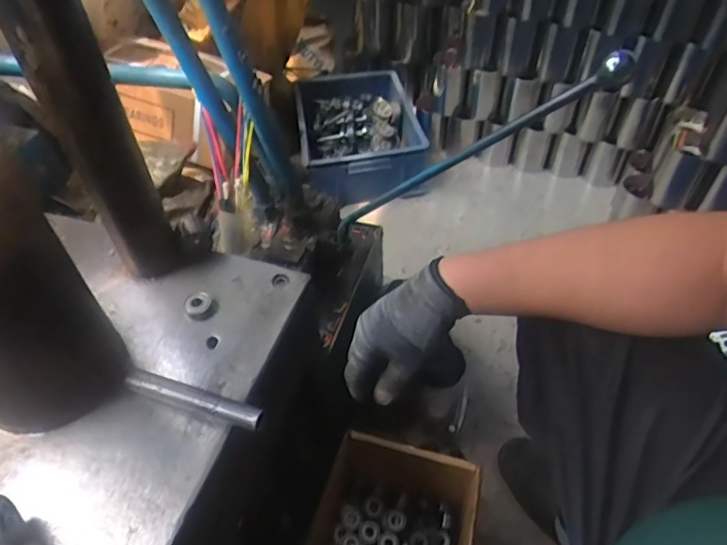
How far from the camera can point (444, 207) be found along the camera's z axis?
1286 mm

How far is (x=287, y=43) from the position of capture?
4.241 ft

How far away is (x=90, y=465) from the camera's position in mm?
467

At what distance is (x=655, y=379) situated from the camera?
18.94 inches

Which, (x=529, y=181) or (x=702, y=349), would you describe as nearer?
(x=702, y=349)

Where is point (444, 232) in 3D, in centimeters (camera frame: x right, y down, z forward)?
(19.0, -9.4, 125.8)

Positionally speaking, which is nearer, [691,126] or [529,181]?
[691,126]

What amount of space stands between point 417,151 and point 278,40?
1.363ft

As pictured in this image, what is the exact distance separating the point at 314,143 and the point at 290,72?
9.81 inches

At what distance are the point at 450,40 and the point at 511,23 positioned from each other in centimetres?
28.2

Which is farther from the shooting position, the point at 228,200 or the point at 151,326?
the point at 228,200

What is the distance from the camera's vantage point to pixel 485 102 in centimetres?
133.8

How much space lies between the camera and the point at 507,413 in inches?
37.75

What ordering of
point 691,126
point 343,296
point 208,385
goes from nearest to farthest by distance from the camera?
point 208,385 < point 343,296 < point 691,126

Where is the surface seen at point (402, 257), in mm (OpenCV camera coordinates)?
(86, -32, 1181)

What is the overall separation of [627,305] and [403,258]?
29.23 inches

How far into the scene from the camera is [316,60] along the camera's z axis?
1473 millimetres

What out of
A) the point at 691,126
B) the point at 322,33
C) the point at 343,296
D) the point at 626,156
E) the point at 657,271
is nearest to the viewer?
the point at 657,271

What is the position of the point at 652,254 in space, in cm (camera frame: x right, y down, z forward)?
(24.1, -1.5, 44.7)

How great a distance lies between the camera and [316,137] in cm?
135.6

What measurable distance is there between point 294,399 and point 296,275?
0.254 metres

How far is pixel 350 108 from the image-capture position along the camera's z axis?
137.6cm

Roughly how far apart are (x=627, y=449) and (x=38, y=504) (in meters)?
0.521
